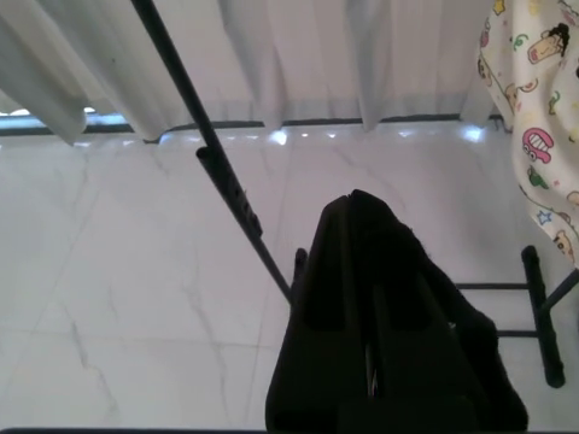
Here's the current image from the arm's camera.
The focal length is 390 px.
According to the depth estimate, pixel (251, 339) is 1.22 m from the camera.
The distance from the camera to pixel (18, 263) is 1.52 m.
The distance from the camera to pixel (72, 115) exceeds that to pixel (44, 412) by 0.51 m.
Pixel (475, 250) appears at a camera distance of 1.22 m.
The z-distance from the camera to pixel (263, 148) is 1.63 m.
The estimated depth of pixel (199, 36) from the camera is 1.38 m.
